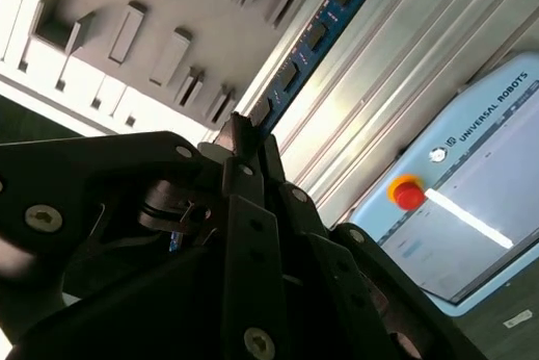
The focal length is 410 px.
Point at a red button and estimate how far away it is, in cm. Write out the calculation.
Position in the image: (408, 194)
Edge pixels: (398, 185), (418, 206)
Apparent span = sqrt((418 - 398)^2 + (206 - 185)^2) = 29 px
Physical span: about 2.9 cm
Depth = focal length * physical span / apparent span = 410 * 2.9 / 29 = 41.0 cm
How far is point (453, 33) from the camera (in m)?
0.387
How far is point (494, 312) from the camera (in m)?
1.838
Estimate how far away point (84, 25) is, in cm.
36.4
